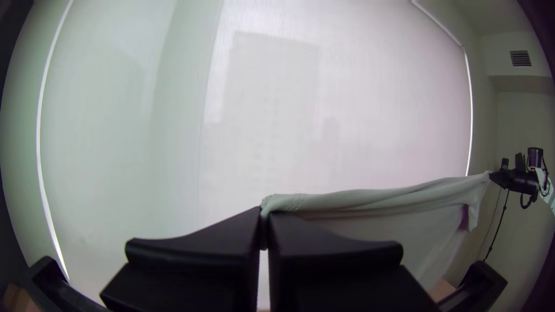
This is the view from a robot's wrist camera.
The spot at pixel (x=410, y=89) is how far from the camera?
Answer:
About 40.2 cm.
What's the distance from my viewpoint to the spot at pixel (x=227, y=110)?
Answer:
About 38.1 cm.
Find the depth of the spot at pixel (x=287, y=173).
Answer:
About 40.1 cm.
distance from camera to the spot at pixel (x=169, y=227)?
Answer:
About 39.2 cm.
